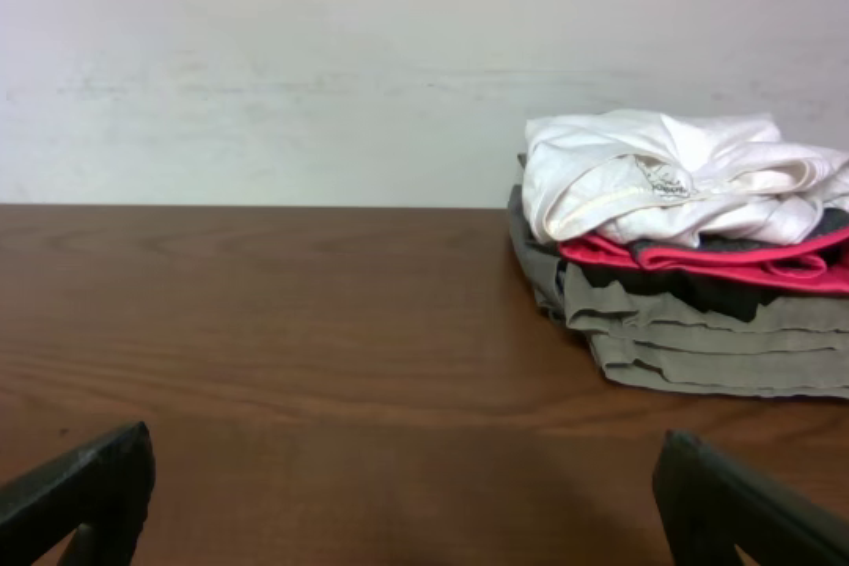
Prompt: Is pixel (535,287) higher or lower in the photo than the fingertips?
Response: higher

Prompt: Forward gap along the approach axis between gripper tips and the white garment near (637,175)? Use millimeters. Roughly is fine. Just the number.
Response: 288

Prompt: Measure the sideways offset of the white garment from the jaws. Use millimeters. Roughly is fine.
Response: 164 right

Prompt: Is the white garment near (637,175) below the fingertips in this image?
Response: no

